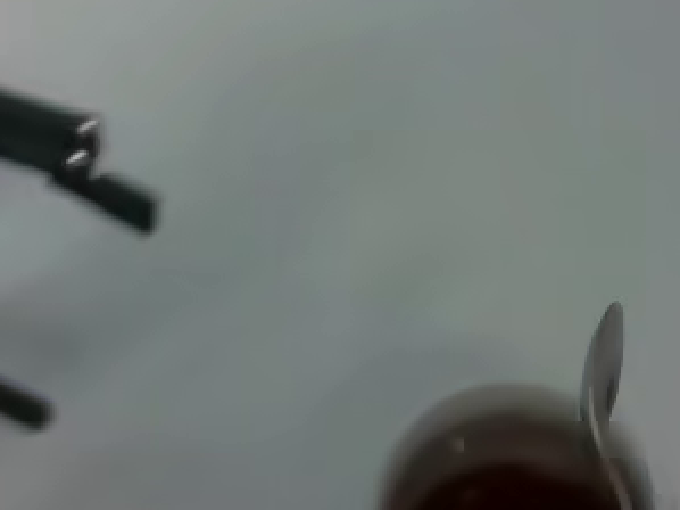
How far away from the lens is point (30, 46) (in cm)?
58.0

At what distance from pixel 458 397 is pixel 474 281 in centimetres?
12.9

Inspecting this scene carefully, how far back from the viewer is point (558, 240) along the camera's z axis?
0.50m

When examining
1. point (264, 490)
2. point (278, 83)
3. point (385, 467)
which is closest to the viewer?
point (385, 467)

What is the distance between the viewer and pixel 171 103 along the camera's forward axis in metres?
0.56

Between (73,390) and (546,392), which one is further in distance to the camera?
(73,390)

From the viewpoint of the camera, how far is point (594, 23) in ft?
1.81

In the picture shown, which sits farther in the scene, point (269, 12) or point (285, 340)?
point (269, 12)

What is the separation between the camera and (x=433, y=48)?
0.56 meters

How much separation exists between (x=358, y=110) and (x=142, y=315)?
11.8 centimetres

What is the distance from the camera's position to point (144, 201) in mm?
418

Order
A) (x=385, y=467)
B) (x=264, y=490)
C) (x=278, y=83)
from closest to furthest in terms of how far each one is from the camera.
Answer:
(x=385, y=467), (x=264, y=490), (x=278, y=83)

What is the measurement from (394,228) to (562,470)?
142 mm

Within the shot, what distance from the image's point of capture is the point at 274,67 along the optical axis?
559mm

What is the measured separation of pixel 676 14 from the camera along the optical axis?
1.803ft

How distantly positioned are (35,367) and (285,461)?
101mm

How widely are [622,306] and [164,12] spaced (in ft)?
0.77

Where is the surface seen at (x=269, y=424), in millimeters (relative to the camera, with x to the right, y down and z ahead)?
(-24, 59, 477)

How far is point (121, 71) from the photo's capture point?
1.861 feet

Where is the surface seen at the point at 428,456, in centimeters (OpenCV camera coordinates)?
(2.5, 5.6, 38.5)

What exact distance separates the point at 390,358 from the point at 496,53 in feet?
0.47

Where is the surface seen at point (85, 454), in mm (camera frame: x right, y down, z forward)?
(-88, 69, 479)

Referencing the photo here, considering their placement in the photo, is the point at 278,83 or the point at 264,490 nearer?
the point at 264,490
